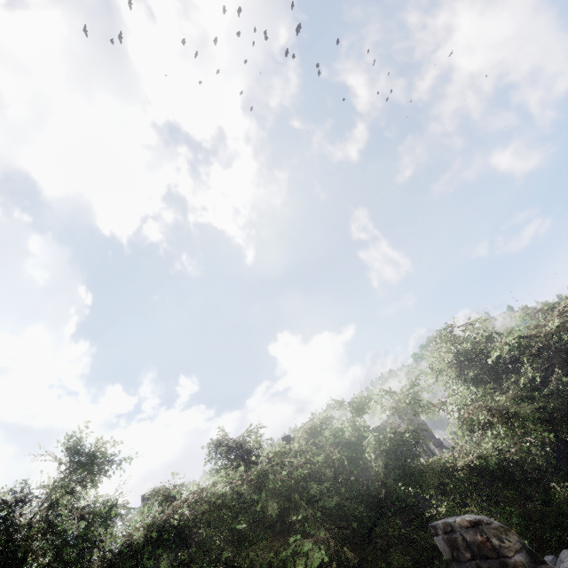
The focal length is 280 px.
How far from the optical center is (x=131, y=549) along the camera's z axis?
625 centimetres

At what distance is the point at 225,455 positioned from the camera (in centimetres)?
1040

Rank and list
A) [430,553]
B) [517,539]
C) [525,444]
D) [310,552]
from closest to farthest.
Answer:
1. [517,539]
2. [310,552]
3. [430,553]
4. [525,444]

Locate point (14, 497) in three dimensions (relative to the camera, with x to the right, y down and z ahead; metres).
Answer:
(-5.55, 4.39, 5.85)

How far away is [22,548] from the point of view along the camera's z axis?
17.2ft

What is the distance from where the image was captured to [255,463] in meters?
11.1

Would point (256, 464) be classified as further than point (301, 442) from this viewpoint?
No

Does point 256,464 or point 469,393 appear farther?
point 469,393

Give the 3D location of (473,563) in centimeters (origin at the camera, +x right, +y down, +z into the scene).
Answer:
(292, 431, 438)

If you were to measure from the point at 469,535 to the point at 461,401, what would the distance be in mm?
10815

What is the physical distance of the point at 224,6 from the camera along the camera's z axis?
59.2 meters

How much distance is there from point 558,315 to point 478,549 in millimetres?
8927

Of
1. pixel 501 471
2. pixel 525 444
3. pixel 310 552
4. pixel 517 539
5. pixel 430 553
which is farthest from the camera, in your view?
pixel 501 471

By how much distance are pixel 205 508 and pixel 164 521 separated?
1198 mm

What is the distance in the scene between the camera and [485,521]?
420 centimetres

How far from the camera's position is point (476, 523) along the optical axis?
431 centimetres

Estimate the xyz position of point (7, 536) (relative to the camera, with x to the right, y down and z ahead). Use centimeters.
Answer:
(-539, 492, 554)

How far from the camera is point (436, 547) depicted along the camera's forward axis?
31.0 feet

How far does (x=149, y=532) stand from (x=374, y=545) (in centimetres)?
540

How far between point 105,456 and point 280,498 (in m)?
4.22

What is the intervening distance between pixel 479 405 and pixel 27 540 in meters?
12.8

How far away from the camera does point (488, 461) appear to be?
11664 mm

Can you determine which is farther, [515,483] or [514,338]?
[515,483]
